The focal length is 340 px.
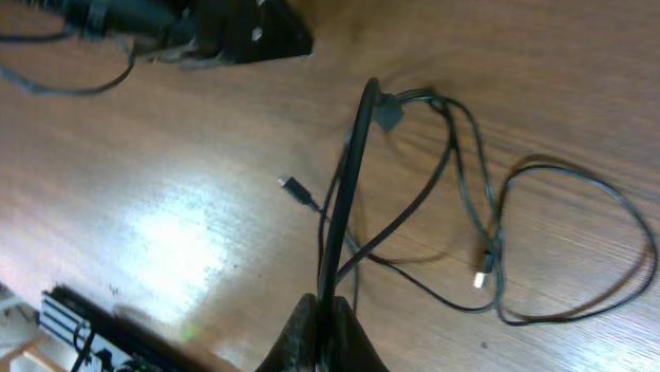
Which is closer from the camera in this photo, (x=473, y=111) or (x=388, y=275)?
(x=473, y=111)

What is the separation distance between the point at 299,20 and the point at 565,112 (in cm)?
19.4

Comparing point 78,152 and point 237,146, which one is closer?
point 237,146

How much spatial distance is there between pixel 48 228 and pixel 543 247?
1.925 ft

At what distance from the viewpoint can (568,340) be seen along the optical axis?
250mm

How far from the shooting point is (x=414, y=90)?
26.3 centimetres

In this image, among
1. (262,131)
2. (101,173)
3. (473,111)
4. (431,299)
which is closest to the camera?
(473,111)

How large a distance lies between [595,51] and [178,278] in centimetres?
42.6

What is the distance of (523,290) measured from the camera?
0.256 m

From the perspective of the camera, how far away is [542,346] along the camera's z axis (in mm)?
257

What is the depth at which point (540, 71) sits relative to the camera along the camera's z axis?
0.759 feet

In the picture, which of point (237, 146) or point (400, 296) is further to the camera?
point (237, 146)

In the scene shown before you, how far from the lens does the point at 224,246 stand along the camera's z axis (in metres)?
0.355

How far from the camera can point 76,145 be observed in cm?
41.8

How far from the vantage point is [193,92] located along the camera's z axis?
1.115 ft

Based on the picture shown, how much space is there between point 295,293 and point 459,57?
0.819 ft

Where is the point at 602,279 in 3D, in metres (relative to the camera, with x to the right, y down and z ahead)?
(0.189, 0.065, 0.236)

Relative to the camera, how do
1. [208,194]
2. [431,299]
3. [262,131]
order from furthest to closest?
[208,194], [262,131], [431,299]

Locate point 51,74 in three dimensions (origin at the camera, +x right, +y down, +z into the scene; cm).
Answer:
(-34.3, -13.7, 41.5)

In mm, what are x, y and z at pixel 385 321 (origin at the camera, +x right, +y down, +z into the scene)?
(49, 119, 301)

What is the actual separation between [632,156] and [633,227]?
4.7 cm

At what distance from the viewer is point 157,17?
18.2 centimetres

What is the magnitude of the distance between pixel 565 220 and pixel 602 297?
0.059 metres
